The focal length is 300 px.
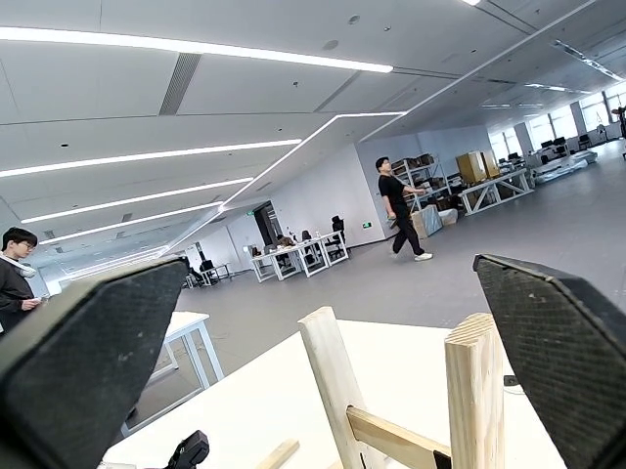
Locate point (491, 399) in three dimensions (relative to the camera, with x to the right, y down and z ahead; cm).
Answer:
(9.0, 8.3, 16.3)

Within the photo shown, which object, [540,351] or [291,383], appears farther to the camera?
[291,383]

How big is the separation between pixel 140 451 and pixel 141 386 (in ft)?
2.467

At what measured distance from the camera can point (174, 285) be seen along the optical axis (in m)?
0.087

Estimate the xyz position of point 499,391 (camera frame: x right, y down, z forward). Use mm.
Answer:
(97, 81, 168)

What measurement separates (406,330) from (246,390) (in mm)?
404

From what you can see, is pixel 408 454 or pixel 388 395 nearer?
pixel 408 454

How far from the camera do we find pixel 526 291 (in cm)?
7.1

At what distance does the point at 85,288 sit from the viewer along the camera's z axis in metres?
0.060

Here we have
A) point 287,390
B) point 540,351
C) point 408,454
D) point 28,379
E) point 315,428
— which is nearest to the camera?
point 28,379

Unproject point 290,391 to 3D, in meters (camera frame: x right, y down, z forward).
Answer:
(-0.075, 0.304, 0.629)

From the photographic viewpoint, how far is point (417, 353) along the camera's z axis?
0.593 metres

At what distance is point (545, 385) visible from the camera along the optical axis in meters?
0.065

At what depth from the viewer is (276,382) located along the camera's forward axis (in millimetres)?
691

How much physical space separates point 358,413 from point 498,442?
0.129 meters

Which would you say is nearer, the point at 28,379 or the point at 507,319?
the point at 28,379

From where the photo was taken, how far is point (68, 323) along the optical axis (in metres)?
0.053

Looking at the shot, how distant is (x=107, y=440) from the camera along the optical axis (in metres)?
0.061

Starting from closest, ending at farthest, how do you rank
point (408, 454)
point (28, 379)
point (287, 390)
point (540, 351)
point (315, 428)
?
point (28, 379), point (540, 351), point (408, 454), point (315, 428), point (287, 390)

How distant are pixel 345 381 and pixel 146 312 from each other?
0.253m

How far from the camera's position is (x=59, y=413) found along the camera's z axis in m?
0.050

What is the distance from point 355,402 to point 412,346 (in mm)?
371
